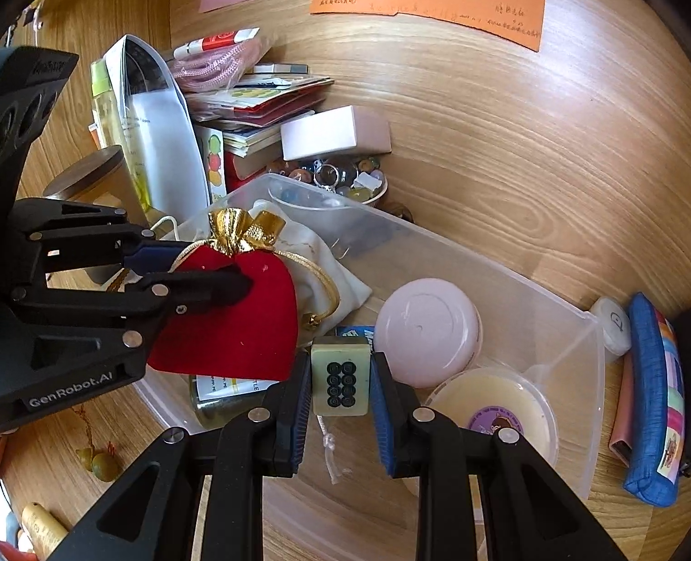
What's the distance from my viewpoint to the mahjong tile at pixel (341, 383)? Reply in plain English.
11.3 centimeters, roughly.
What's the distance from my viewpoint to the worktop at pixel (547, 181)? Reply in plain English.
18.8 centimeters, roughly.
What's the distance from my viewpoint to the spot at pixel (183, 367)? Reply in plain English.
11.3 centimeters, roughly.
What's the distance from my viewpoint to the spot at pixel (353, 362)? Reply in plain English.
11.4 centimeters, roughly.
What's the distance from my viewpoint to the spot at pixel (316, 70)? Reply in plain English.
22.7 centimeters, roughly.
